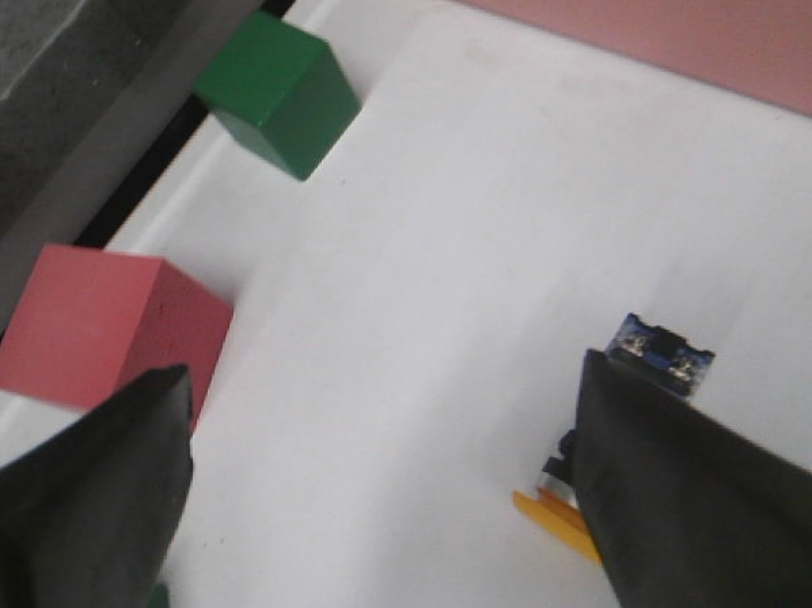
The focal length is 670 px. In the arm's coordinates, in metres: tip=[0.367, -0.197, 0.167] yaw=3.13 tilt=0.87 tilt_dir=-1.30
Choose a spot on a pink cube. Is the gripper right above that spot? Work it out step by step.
Pink cube: pixel (101, 316)
Where the gripper would land: (490, 527)
Gap right in the image ≈ -0.134 m
Gap up in the image ≈ 0.068 m
Image right, in the arm's axes = (cos(yaw), sin(yaw)) = (cos(3.13), sin(3.13)) = (-1.000, 0.012)
Image up, in the arm's axes = (-sin(yaw), cos(yaw)) = (-0.012, -1.000)
Move = gap right × image right + gap up × image up = -0.134 × (-1.000, 0.012) + 0.068 × (-0.012, -1.000) = (0.133, -0.070) m
Goal = tip + move = (0.367, -0.197) + (0.133, -0.070) = (0.500, -0.267) m
Length of the move = √(0.133² + (-0.070)²) = 0.150 m
Lined up (within 0.02 m)? 0.150 ≥ 0.02, so no
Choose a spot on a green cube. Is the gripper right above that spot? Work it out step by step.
Green cube: pixel (276, 87)
Where the gripper would land: (490, 527)
Gap right in the image ≈ -0.075 m
Gap up in the image ≈ 0.172 m
Image right, in the arm's axes = (cos(yaw), sin(yaw)) = (cos(3.13), sin(3.13)) = (-1.000, 0.012)
Image up, in the arm's axes = (-sin(yaw), cos(yaw)) = (-0.012, -1.000)
Move = gap right × image right + gap up × image up = -0.075 × (-1.000, 0.012) + 0.172 × (-0.012, -1.000) = (0.073, -0.173) m
Goal = tip + move = (0.367, -0.197) + (0.073, -0.173) = (0.440, -0.370) m
Length of the move = √(0.073² + (-0.173)²) = 0.188 m
Lined up (within 0.02 m)? 0.188 ≥ 0.02, so no
